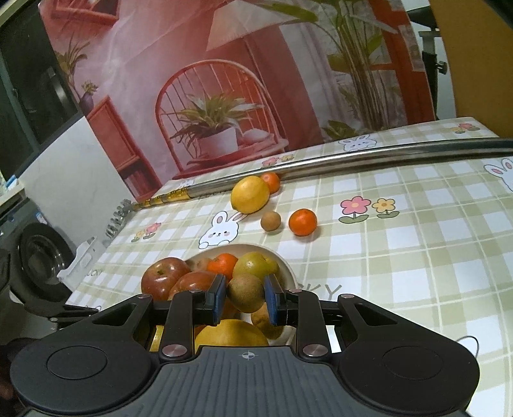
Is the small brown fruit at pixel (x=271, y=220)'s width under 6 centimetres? Yes
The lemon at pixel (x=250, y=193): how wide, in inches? 2.5 inches
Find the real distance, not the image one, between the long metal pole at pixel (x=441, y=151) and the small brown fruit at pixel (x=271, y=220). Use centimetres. 29.5 centimetres
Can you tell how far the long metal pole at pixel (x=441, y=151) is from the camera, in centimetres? 26.9 centimetres
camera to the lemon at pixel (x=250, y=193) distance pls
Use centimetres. 36.1 centimetres
